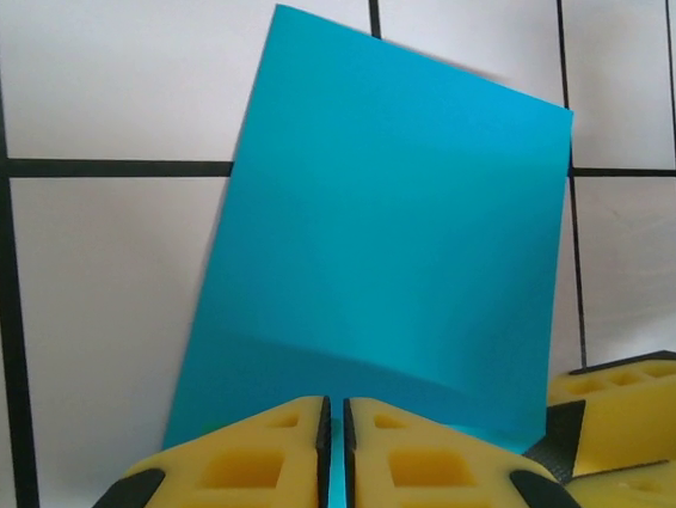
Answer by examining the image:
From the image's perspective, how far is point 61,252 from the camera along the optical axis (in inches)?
3.90

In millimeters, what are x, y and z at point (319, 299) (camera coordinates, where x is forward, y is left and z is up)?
(123, 5, -12)

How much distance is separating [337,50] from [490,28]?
0.074 meters

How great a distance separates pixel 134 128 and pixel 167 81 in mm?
14

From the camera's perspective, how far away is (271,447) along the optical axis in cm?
7.2

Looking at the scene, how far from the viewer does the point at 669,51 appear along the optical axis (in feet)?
0.824

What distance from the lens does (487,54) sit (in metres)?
0.173

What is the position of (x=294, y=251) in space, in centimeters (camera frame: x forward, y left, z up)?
(12.2, 1.1, 0.1)

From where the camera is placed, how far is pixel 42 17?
97 mm

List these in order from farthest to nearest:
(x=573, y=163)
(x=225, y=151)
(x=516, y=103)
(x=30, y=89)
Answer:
(x=573, y=163)
(x=516, y=103)
(x=225, y=151)
(x=30, y=89)

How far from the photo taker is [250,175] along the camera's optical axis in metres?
0.120

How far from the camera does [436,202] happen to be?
13.7 centimetres

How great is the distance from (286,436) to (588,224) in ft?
0.595

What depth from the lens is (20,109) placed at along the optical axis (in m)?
0.095

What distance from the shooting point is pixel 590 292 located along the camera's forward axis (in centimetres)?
20.7

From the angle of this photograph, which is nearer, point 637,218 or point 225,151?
point 225,151

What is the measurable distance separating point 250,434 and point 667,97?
280 millimetres

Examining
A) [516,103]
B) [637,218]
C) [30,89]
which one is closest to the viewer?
[30,89]

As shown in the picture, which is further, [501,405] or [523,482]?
[501,405]

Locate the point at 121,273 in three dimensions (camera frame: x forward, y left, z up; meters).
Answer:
(0.105, 0.049, -0.004)

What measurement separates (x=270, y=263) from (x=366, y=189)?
34mm

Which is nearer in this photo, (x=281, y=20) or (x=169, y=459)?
(x=169, y=459)

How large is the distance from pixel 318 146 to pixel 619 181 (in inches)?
6.54
